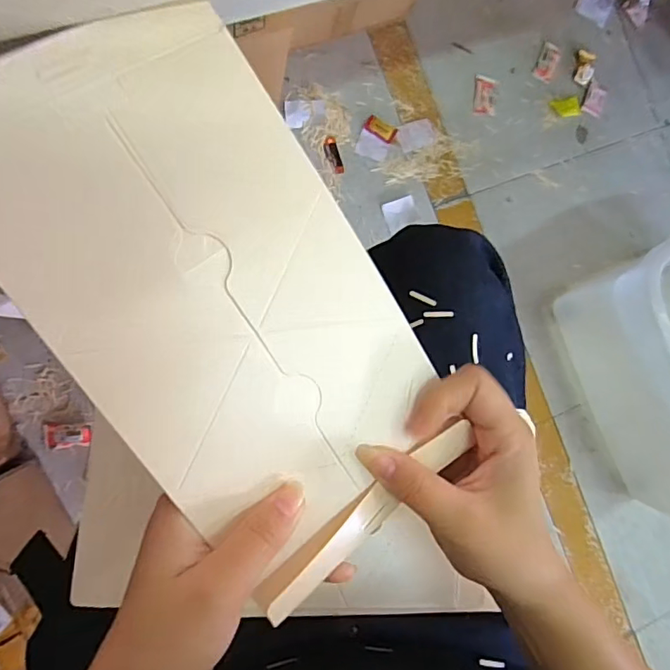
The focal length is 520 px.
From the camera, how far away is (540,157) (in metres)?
1.018

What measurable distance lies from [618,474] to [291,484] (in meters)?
0.946

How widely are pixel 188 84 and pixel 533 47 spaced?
1016mm

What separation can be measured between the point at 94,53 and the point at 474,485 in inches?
9.42

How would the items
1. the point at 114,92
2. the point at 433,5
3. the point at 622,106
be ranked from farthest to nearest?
the point at 622,106 → the point at 433,5 → the point at 114,92

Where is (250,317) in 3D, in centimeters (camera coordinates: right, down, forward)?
(-3.5, -0.7, 21.4)

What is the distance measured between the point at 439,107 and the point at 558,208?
0.999ft

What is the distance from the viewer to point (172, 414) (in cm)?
20.4

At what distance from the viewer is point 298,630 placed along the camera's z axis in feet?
1.080

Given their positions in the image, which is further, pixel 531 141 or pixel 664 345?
pixel 531 141

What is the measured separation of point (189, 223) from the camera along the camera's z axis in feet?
0.673

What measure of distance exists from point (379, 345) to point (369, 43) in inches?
34.92

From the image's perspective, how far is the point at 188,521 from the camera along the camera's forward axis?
0.207 meters

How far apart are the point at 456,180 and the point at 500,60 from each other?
0.835ft

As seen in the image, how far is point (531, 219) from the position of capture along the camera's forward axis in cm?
101.5

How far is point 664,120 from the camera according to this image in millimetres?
1059

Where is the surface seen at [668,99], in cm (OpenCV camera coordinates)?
(66.9, -47.3, 105.1)

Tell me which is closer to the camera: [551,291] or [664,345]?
[664,345]

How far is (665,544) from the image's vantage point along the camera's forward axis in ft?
3.317

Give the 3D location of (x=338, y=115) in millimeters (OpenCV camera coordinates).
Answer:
(7, -388, 928)

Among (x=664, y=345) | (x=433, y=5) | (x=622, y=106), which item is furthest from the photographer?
(x=622, y=106)

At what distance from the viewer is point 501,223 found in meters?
1.003

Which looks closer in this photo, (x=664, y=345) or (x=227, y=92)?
(x=227, y=92)
